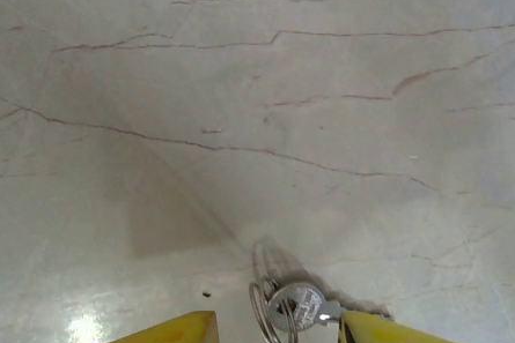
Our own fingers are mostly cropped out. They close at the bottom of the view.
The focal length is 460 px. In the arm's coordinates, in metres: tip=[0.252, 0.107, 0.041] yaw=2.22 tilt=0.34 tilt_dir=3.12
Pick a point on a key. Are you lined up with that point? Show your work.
Key: at (299, 305)
Spot straight below the gripper: (252, 272)
Error right in the picture ~ 0.013 m
Error up in the picture ~ -0.011 m
Picture right, in the arm's axes = (cos(yaw), sin(yaw)) = (cos(2.22), sin(2.22)) = (-0.605, 0.797)
Picture up, in the arm's axes = (-sin(yaw), cos(yaw)) = (-0.797, -0.605)
Move = error right * picture right + error up * picture up = 0.013 * (-0.605, 0.797) + (-0.011) * (-0.797, -0.605) = (0.001, 0.017) m
Goal = tip + move = (0.252, 0.107) + (0.001, 0.017) = (0.253, 0.124) m
Distance to move = sqrt(0.001**2 + 0.017**2) = 0.017 m
Lined up (within 0.02 m)? 0.017 < 0.02, so yes
